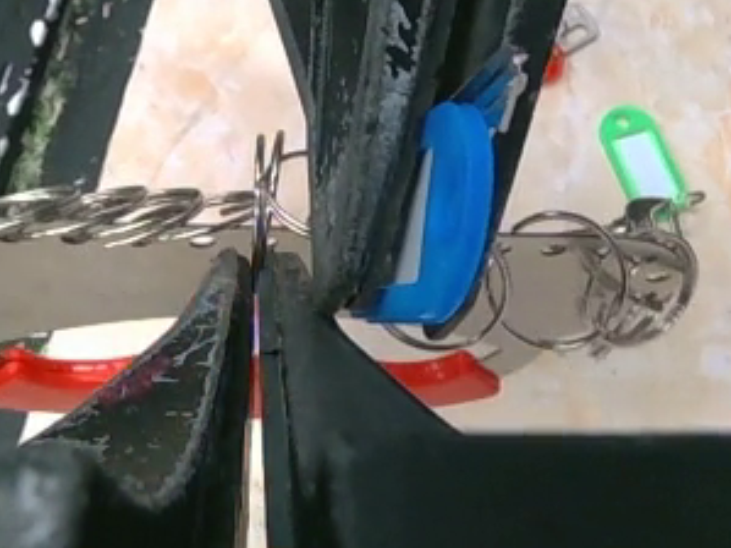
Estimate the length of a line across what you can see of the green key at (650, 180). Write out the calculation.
Real size ~ 5.0 cm
Edges: (617, 109), (669, 220)
Size in pixels = sqrt((669 - 617)**2 + (220 - 109)**2) = 123 px
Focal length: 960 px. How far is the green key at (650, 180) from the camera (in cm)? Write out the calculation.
Distance = focal length * real size / size in pixels = 960 * 5.0 / 123 = 39.0 cm
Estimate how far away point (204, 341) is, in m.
0.103
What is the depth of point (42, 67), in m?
0.418
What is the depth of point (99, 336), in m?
0.358
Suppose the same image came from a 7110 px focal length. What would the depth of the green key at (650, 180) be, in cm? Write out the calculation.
Distance = focal length * real size / size in pixels = 7110 * 5.0 / 123 = 289.0 cm
